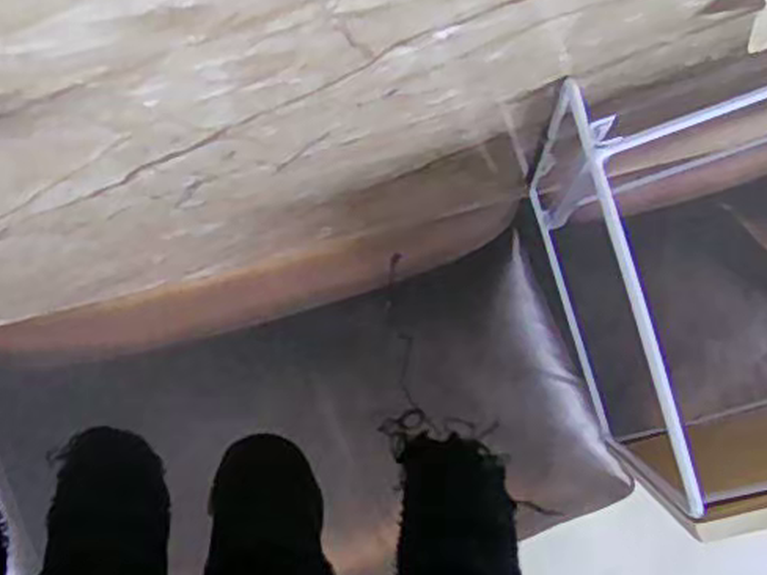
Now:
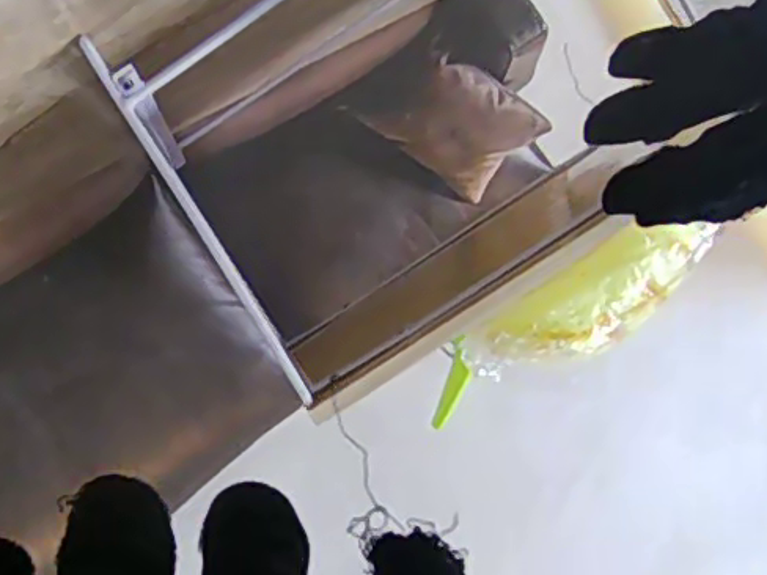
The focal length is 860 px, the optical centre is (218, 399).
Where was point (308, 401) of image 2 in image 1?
[680, 510]
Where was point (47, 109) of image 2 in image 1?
[482, 142]
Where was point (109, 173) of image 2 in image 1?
[475, 216]
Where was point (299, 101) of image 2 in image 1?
[680, 191]
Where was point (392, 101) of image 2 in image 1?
out of view
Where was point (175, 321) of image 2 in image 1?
[502, 381]
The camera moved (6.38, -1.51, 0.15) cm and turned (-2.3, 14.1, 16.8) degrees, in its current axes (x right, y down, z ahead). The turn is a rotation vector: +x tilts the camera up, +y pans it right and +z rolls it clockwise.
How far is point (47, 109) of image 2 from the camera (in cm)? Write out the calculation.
Same point in image 1: (482, 142)
Lens distortion: small
With the camera's turn undone = (482, 142) rotated by (2.3, -14.1, -16.8) degrees = (180, 79)
Shift in x = 180 - 47 = 133 px
Pixels from centre = 180 - 218 = -38 px
Depth = (focal length × move right - pixels from centre × move ahead) / shift = (860 × 6.38 - (-38) × 0.15) / 133 = (5486.8 - (-5.7)) / 133 = 5492.5 / 133 = 41.3 cm
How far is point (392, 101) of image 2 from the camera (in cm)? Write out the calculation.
Same point in image 1: out of view, so can't triangulate
Depth ≈ 87.7 cm
